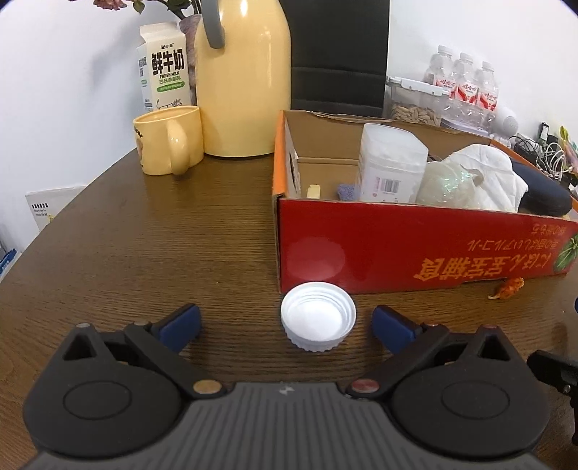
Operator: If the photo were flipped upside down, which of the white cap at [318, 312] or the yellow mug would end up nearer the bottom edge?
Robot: the yellow mug
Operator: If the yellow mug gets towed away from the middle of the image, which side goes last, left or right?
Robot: right
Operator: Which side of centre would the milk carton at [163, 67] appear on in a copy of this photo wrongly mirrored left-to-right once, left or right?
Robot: right
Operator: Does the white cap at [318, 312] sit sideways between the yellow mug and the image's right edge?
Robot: yes
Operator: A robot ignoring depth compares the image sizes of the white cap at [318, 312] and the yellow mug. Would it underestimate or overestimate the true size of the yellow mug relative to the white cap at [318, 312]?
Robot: underestimate
